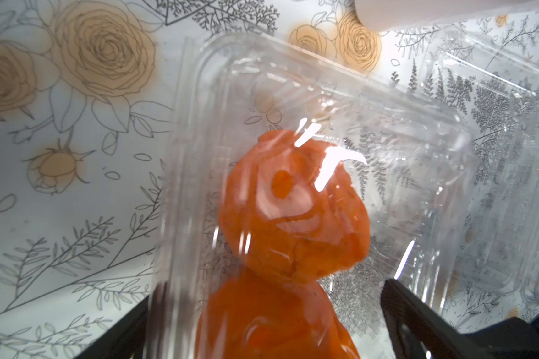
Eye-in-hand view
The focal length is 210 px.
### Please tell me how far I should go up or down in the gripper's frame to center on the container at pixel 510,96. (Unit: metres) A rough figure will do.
0.05 metres up

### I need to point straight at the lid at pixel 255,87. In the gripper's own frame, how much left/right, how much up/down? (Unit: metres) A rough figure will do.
0.01 metres left; 0.07 metres up

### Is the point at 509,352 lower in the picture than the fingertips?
yes

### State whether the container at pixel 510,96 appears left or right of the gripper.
right

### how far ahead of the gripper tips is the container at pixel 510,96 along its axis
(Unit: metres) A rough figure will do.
0.17 metres

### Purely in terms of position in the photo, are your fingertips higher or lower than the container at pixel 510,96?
lower

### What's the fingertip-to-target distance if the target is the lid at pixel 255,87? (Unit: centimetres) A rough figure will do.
10 centimetres

